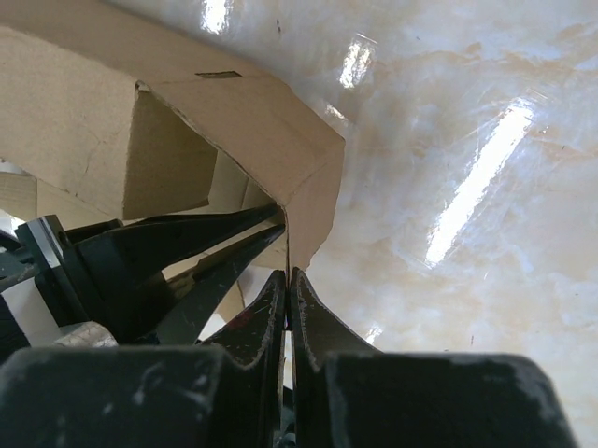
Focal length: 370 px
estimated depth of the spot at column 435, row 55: 17.6 cm
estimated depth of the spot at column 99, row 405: 3.0 cm
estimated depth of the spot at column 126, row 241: 13.6 cm
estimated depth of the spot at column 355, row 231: 22.6 cm
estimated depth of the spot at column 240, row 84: 15.9 cm
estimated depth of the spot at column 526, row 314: 21.3 cm
